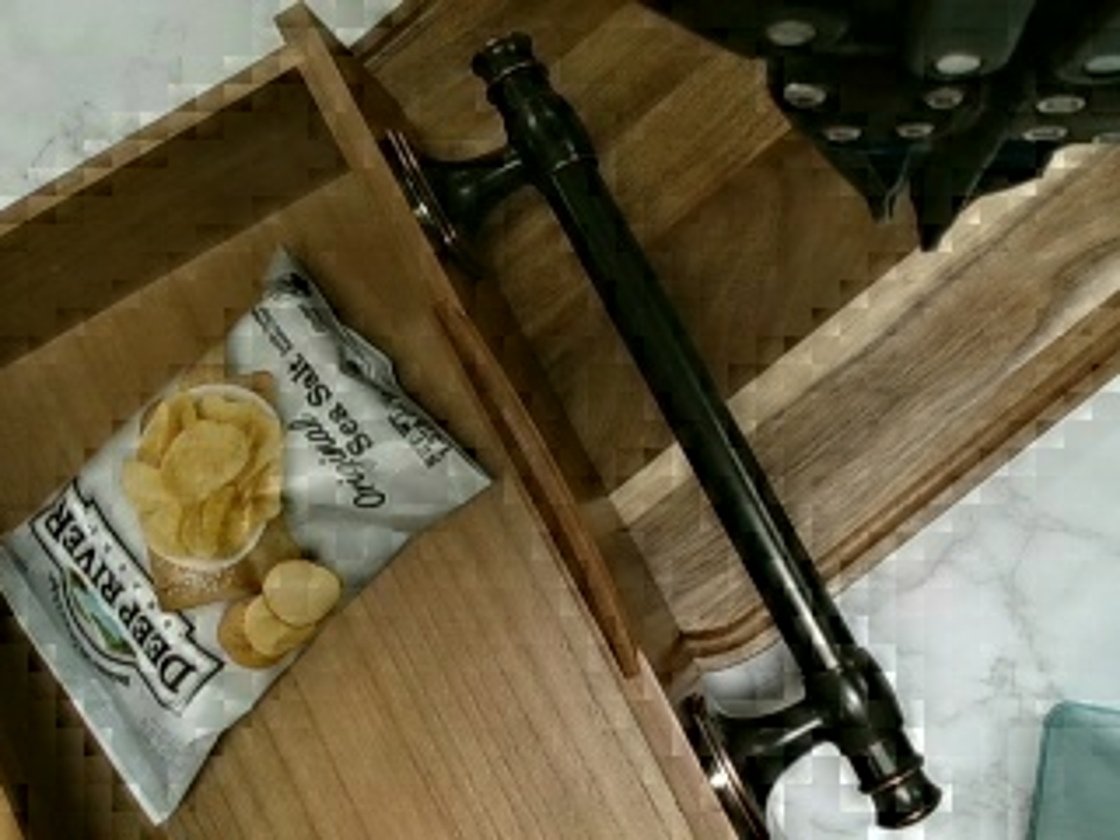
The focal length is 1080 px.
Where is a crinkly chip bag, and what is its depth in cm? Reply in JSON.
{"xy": [257, 495], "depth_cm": 39.2}
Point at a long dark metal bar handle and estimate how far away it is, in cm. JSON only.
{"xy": [848, 691], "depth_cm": 36.2}
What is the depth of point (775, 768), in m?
0.36
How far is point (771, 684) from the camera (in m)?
0.45
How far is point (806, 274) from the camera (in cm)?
44.9
